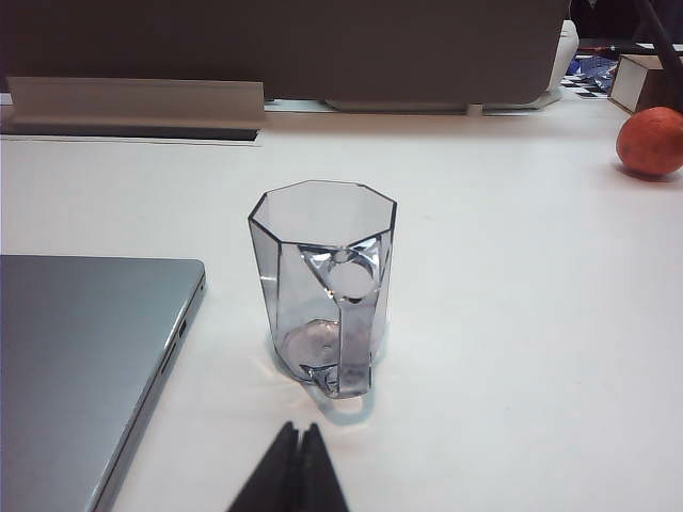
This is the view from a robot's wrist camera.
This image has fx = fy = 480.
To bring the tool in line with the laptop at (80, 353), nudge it left.
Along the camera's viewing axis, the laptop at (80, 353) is 0.283 m out.
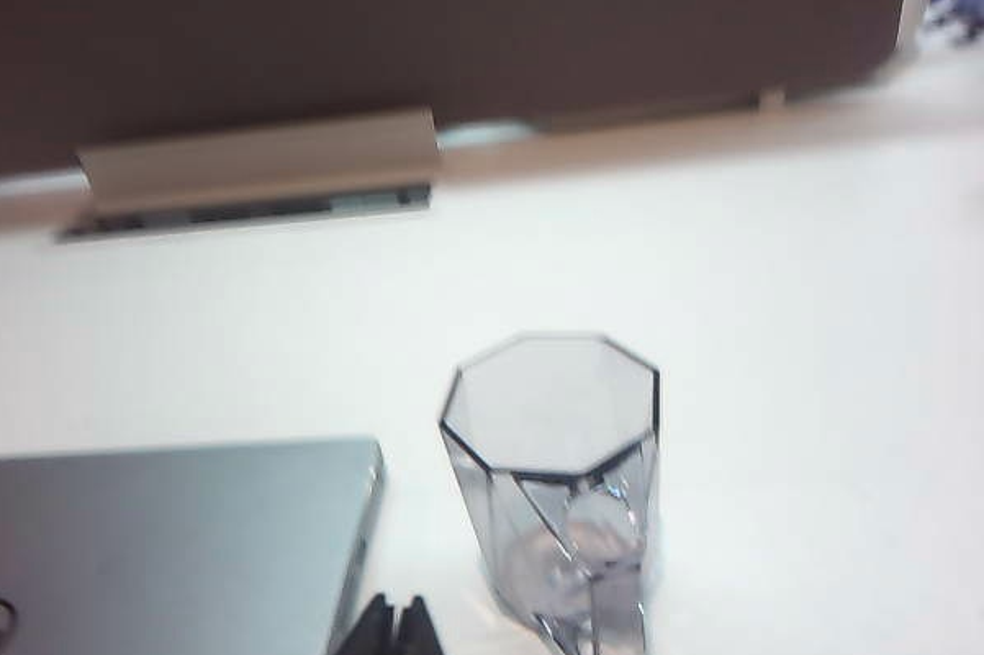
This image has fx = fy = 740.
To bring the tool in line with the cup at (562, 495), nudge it right.
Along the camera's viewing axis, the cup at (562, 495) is 0.235 m out.
